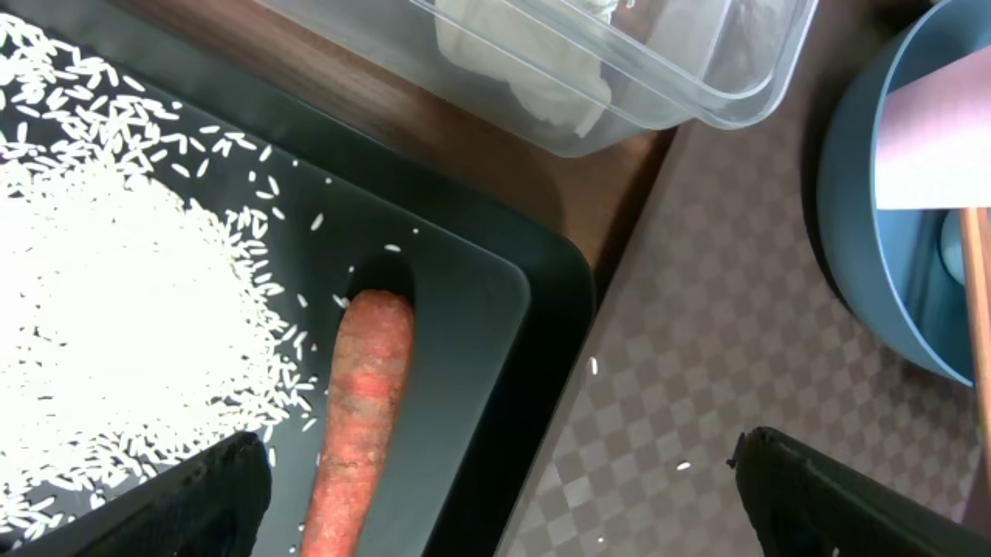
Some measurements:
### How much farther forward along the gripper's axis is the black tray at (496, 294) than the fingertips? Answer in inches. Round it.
5 in.

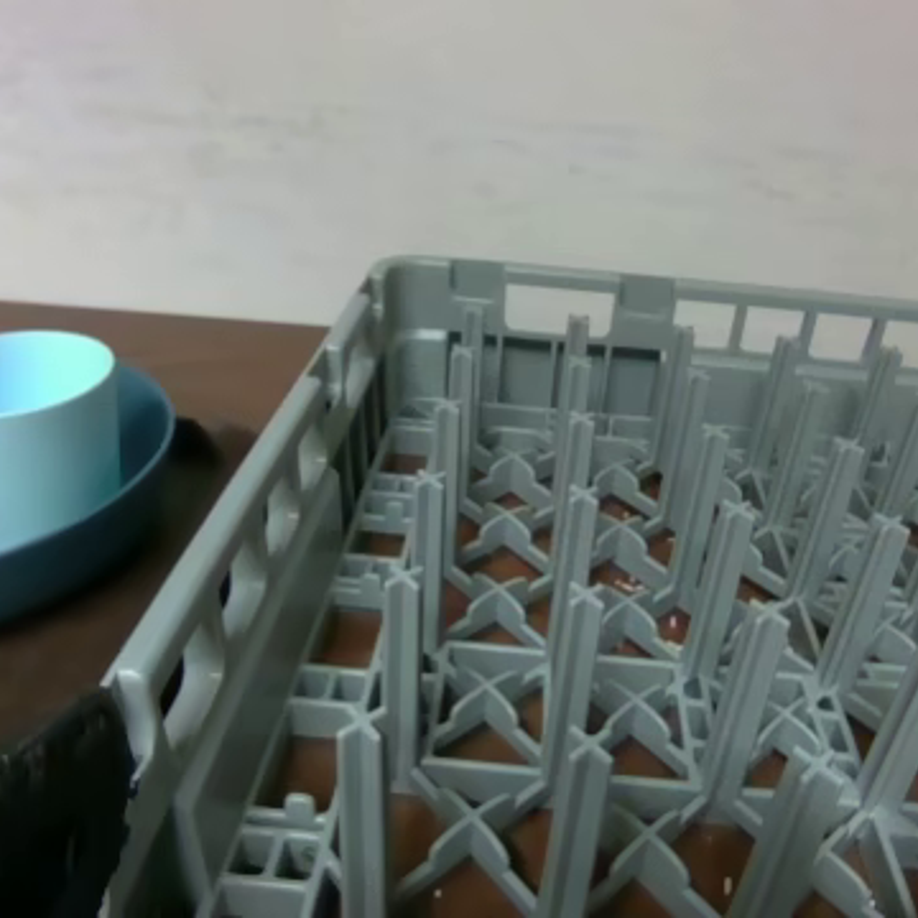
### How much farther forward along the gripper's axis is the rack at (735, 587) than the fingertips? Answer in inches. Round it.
7 in.

